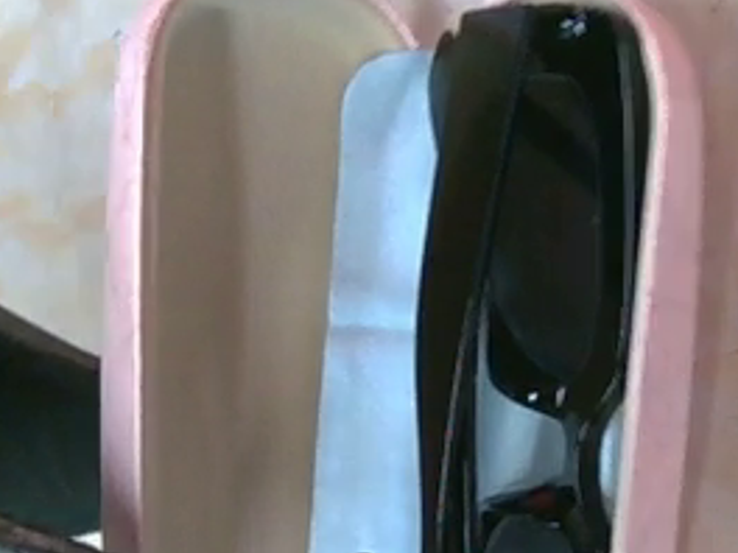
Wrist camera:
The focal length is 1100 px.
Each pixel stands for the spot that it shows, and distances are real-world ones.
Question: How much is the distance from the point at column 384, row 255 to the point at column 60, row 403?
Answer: 7.9 cm

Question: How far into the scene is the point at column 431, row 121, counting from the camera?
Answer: 17.0 cm

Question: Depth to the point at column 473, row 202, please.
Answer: 15.6 cm

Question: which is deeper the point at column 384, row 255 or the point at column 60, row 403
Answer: the point at column 60, row 403

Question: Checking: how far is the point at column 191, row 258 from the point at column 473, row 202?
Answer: 4.5 cm

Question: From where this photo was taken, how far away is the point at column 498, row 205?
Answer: 15.6 cm

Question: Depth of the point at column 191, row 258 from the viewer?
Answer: 17.3 cm

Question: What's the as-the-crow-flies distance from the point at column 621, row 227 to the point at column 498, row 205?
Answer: 1.8 cm

